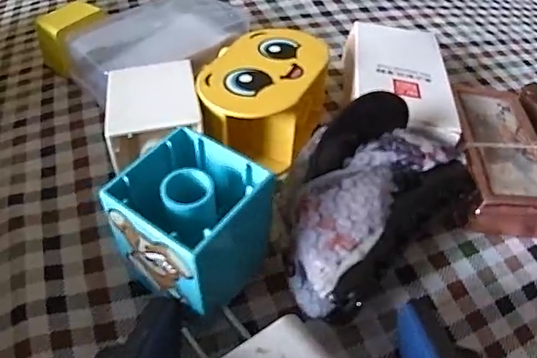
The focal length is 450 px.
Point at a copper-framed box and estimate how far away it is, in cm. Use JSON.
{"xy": [508, 162], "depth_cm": 15.7}
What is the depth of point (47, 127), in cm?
17.5
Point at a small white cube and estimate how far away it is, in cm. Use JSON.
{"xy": [150, 103], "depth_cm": 14.1}
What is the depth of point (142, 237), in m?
0.10
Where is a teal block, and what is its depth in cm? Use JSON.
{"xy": [191, 227], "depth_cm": 10.6}
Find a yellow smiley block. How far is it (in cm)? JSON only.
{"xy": [264, 89], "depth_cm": 14.9}
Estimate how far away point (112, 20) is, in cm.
19.3
